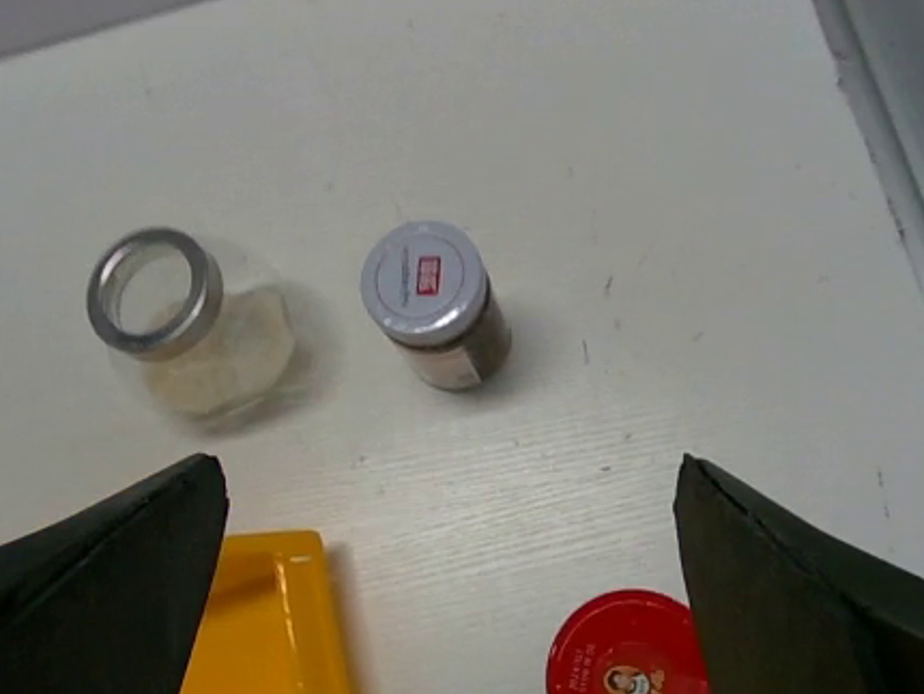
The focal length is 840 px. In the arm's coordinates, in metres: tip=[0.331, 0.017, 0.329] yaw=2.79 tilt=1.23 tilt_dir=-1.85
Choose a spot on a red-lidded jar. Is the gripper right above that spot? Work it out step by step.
Red-lidded jar: pixel (628, 692)
Where the gripper would land: (585, 611)
Error right in the picture ≈ 0.025 m
Error up in the picture ≈ -0.038 m
Picture right, in the arm's axes = (cos(yaw), sin(yaw)) = (cos(2.79), sin(2.79)) = (-0.939, 0.344)
Picture up, in the arm's axes = (-sin(yaw), cos(yaw)) = (-0.344, -0.939)
Move = error right * picture right + error up * picture up = 0.025 * (-0.939, 0.344) + (-0.038) * (-0.344, -0.939) = (-0.010, 0.044) m
Target = tip + move = (0.331, 0.017) + (-0.010, 0.044) = (0.321, 0.061) m
Distance to move = sqrt((-0.010)^2 + 0.044^2) = 0.045 m
Lined up (within 0.02 m)? 0.045 >= 0.02, so no
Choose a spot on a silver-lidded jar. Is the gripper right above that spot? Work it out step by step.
Silver-lidded jar: pixel (428, 295)
Where the gripper would land: (585, 611)
Error right in the picture ≈ -0.064 m
Error up in the picture ≈ 0.142 m
Picture right, in the arm's axes = (cos(yaw), sin(yaw)) = (cos(2.79), sin(2.79)) = (-0.939, 0.344)
Picture up, in the arm's axes = (-sin(yaw), cos(yaw)) = (-0.344, -0.939)
Move = error right * picture right + error up * picture up = -0.064 * (-0.939, 0.344) + 0.142 * (-0.344, -0.939) = (0.011, -0.155) m
Target = tip + move = (0.331, 0.017) + (0.011, -0.155) = (0.342, -0.138) m
Distance to move = sqrt(0.011^2 + (-0.155)^2) = 0.155 m
Lined up (within 0.02 m)? 0.155 >= 0.02, so no
